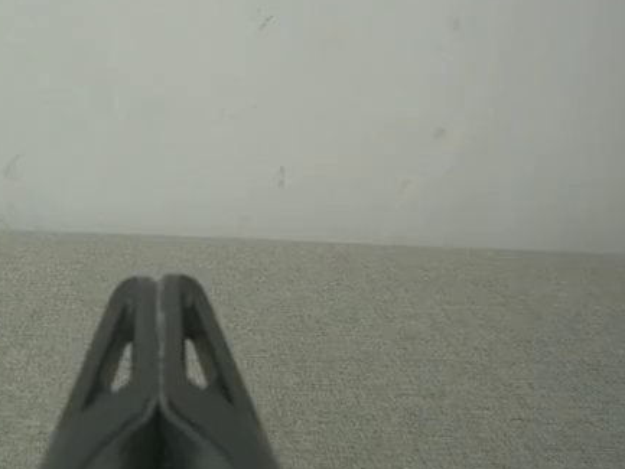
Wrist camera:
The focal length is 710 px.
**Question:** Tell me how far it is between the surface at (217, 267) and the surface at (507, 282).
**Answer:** approximately 18.0 cm

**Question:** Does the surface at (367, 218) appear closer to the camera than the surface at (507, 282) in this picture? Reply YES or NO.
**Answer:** NO

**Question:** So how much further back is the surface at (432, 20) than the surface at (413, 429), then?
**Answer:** approximately 24.2 cm

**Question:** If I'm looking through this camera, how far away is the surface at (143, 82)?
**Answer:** approximately 55.6 cm

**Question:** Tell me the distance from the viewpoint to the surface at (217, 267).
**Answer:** approximately 44.0 cm

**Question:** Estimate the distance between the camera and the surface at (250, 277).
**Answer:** approximately 43.4 cm

